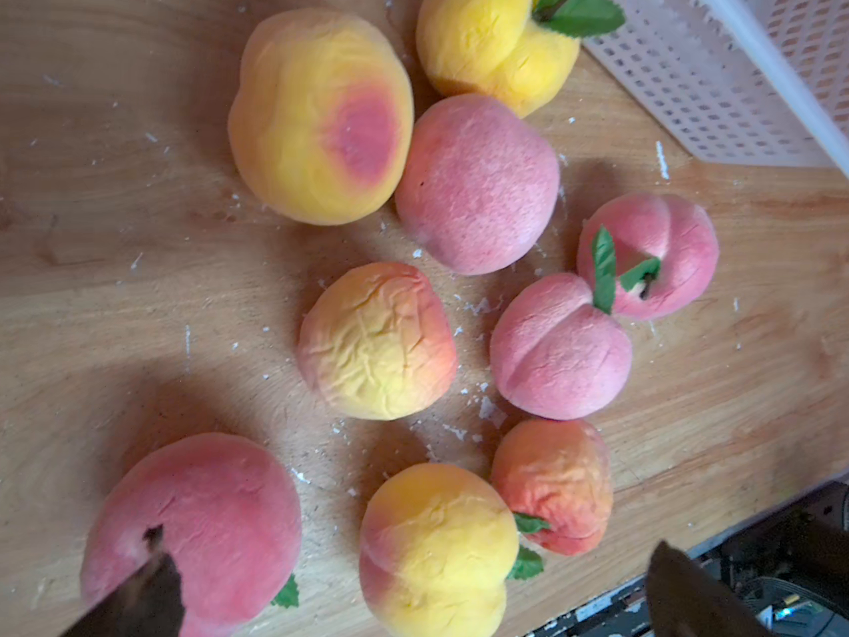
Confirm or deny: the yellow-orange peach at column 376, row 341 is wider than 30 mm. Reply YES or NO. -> YES
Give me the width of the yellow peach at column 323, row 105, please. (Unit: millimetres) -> Maybe 69 mm.
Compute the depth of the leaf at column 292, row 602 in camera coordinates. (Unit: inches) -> The camera is 8.1 in from the leaf at column 292, row 602.
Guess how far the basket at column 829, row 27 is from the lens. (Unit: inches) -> That's 12.8 in.
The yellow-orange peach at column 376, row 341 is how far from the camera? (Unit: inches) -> The yellow-orange peach at column 376, row 341 sits about 7.1 in away.
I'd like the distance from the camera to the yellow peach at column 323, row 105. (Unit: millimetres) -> 159 mm, roughly.
